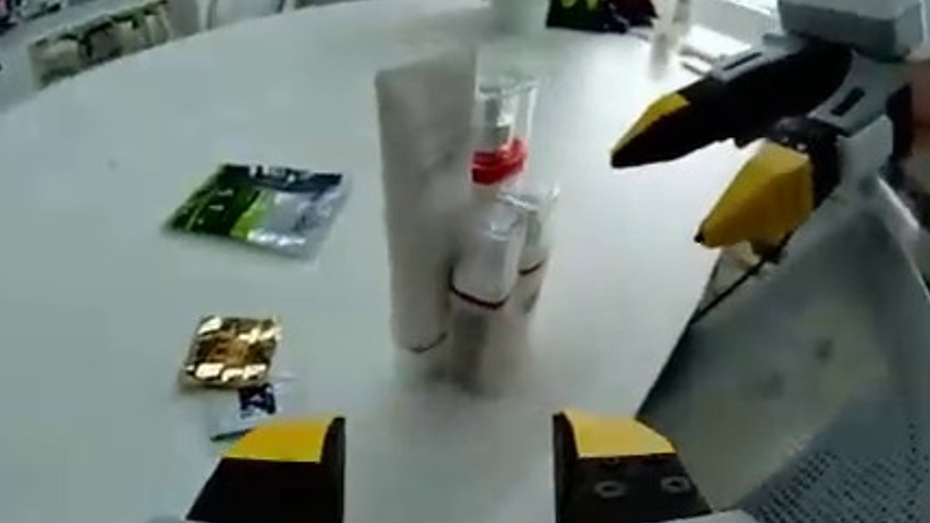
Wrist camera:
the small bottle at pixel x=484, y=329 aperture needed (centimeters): 2.8
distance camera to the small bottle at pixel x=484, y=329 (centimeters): 22.4
